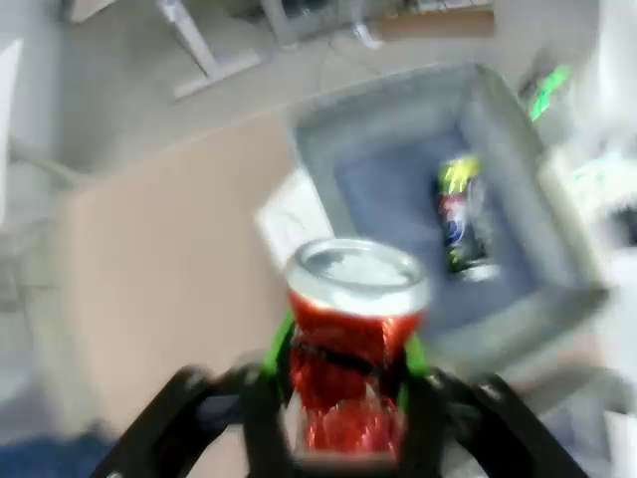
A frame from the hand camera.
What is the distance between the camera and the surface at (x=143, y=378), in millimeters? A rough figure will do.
373 mm.
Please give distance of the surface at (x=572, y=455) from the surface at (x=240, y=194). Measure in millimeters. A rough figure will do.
507 mm.
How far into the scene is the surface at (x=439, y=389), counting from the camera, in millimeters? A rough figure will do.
97 mm.
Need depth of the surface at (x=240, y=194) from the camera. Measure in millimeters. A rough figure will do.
396 mm.
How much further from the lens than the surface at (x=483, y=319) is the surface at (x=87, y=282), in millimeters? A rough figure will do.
65 mm.
